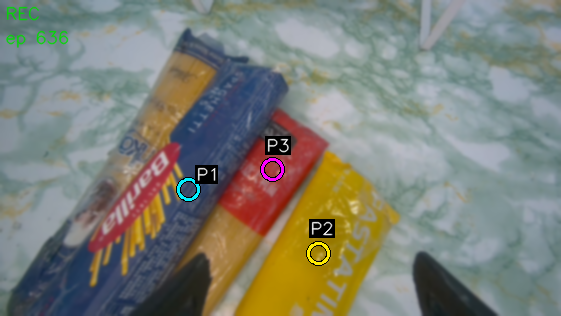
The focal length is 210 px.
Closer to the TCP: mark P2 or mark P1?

I'd say mark P2.

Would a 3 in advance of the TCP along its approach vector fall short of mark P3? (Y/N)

Y

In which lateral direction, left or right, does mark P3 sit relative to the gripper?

Left!

